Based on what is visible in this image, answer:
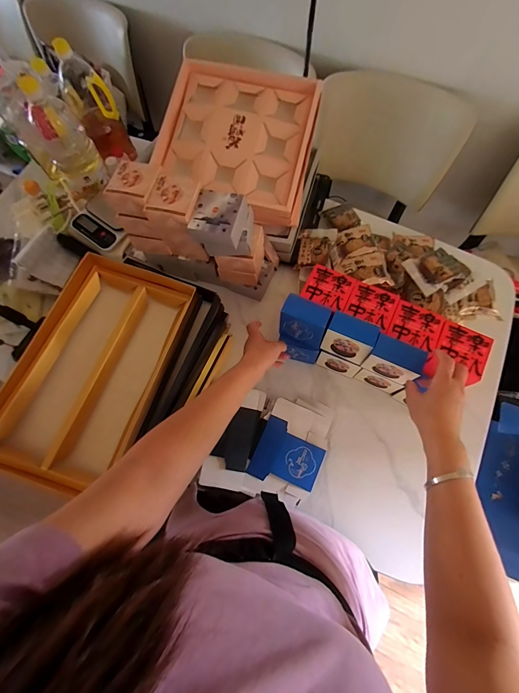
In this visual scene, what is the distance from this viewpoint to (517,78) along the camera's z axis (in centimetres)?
100.5

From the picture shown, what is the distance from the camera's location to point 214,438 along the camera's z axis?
0.465m

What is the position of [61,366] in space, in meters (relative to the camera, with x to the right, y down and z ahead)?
(-0.361, 0.037, 0.581)

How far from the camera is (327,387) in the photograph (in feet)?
2.287

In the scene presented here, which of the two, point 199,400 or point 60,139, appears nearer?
point 199,400

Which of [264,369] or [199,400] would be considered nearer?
[199,400]

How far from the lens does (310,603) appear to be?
12.77 inches

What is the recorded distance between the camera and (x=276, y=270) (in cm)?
78.9

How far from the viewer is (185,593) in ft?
0.796

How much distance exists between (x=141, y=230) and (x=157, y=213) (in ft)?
0.363

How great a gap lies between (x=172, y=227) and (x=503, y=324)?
0.738 m

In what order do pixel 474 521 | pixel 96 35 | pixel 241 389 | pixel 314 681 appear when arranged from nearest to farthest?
1. pixel 314 681
2. pixel 474 521
3. pixel 241 389
4. pixel 96 35

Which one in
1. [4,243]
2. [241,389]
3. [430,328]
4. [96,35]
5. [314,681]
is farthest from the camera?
[96,35]

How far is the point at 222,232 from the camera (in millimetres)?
562

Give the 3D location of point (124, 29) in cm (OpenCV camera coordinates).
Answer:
(-41.8, -97.9, 98.7)

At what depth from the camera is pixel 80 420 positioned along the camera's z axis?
549 millimetres

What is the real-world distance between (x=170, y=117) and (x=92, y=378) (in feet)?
1.993

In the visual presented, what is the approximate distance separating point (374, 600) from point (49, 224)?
40.55 inches

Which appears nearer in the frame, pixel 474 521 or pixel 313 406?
pixel 474 521

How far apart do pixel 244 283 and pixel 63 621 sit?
0.631 m

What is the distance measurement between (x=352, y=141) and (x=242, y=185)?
0.556m

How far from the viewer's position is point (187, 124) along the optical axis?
762 millimetres

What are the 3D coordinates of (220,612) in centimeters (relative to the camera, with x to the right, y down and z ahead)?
(-3.0, 20.3, 24.4)
